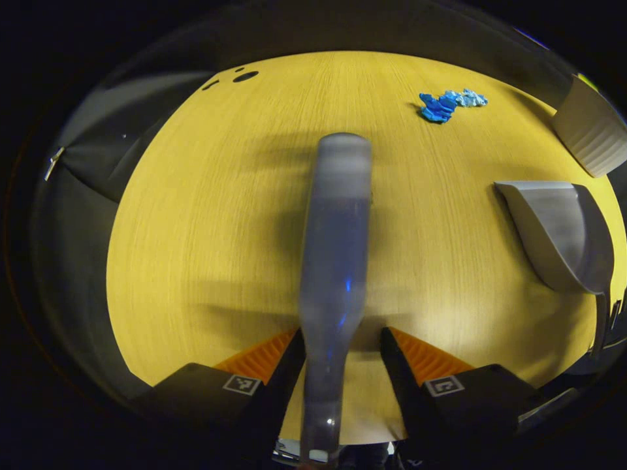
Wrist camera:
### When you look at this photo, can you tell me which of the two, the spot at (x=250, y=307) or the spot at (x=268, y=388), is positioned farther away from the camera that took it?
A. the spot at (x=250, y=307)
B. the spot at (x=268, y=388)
A

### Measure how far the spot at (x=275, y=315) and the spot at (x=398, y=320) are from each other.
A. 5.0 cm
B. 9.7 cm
B

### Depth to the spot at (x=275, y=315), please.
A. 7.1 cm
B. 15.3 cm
B

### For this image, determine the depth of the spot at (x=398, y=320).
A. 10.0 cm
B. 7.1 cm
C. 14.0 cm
C

